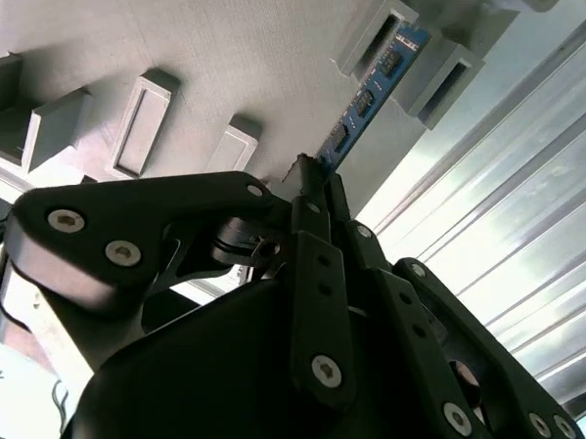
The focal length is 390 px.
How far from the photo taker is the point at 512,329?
0.932 ft

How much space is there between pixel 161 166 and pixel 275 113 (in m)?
0.072

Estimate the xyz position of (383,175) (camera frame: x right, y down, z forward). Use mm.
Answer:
(50, -25, 216)

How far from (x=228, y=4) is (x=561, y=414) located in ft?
0.619

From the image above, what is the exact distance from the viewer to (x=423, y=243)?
9.72 inches

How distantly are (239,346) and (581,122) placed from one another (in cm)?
22.1

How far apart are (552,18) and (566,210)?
111mm

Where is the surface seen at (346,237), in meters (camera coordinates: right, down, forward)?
(0.017, 0.006, 0.125)

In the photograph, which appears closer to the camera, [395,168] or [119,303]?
[119,303]

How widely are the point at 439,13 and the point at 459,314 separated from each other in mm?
136

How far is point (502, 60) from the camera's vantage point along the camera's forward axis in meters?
0.186

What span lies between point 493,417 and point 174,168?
18.5 centimetres

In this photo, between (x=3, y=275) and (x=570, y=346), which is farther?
(x=570, y=346)

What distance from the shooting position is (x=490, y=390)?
96mm

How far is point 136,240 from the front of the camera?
79 mm

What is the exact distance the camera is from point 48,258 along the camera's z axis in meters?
0.068

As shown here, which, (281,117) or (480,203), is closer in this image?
(281,117)

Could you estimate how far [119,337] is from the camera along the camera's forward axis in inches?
2.80

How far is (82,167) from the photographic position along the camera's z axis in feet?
0.721

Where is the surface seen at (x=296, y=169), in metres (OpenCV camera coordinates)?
(0.002, -0.020, 0.156)

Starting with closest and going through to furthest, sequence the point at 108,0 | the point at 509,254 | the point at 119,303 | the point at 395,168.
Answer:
the point at 119,303, the point at 108,0, the point at 395,168, the point at 509,254

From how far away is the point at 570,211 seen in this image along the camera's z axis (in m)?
0.231

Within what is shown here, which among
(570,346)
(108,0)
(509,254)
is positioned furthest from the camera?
(570,346)
